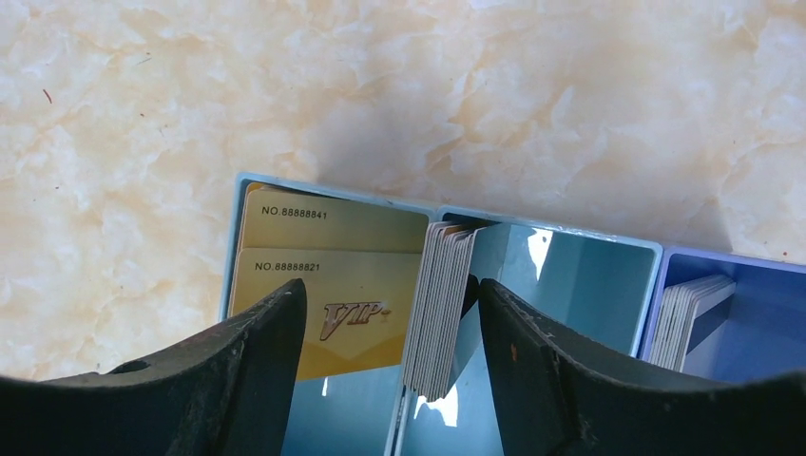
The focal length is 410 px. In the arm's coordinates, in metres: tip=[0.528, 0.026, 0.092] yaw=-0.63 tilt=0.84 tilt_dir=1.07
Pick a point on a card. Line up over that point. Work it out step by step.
Card: pixel (359, 282)
Going straight down, the gripper lands at: (403, 275)
Gap right in the image ≈ -0.017 m
Gap up in the image ≈ -0.001 m
Image right, in the arm's axes = (cos(yaw), sin(yaw)) = (cos(-0.63), sin(-0.63)) = (0.808, -0.589)
Image up, in the arm's axes = (-sin(yaw), cos(yaw)) = (0.589, 0.808)
Move = gap right × image right + gap up × image up = -0.017 × (0.808, -0.589) + (-0.001) × (0.589, 0.808) = (-0.014, 0.009) m
New position = tip + move = (0.528, 0.026) + (-0.014, 0.009) = (0.514, 0.035) m
Length of the move = √((-0.014)² + 0.009²) = 0.017 m
Lined up to begin with (within 0.02 m)? 0.017 < 0.02, so yes
